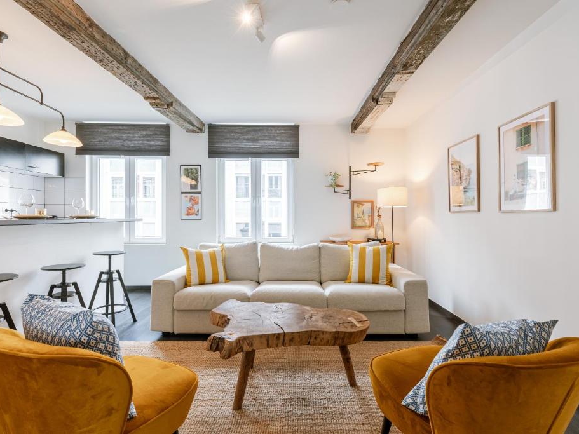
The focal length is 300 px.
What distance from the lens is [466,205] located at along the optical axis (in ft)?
10.1

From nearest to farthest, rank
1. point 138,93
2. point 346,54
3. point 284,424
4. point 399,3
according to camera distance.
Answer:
point 284,424 < point 399,3 < point 346,54 < point 138,93

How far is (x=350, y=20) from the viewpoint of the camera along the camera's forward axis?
2.14 metres

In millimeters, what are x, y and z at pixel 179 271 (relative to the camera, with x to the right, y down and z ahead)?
(-1200, 597, 3251)

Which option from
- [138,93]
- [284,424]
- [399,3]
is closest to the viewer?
[284,424]

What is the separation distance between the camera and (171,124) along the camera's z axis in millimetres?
4636

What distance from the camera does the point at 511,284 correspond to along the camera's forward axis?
8.03 ft

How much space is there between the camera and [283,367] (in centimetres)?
228

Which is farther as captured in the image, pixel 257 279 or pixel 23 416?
pixel 257 279

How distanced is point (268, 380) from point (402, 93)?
3175mm

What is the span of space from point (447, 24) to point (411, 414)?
2.29 metres

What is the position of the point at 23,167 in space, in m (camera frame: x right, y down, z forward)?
(-3.45, -0.64, 3.88)

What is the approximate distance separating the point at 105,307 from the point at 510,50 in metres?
4.55

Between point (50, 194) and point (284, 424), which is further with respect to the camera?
point (50, 194)

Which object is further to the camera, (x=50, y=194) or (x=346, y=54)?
(x=50, y=194)

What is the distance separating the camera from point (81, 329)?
1051mm

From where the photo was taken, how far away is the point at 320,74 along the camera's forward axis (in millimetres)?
2962

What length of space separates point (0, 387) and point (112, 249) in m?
2.89

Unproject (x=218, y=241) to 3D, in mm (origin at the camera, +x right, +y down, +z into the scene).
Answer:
(-1125, 392, 4703)

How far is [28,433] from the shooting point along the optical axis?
950 mm

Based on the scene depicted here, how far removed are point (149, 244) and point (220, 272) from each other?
2.05 meters

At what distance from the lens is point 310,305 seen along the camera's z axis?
283 centimetres

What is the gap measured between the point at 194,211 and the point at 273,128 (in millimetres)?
1787
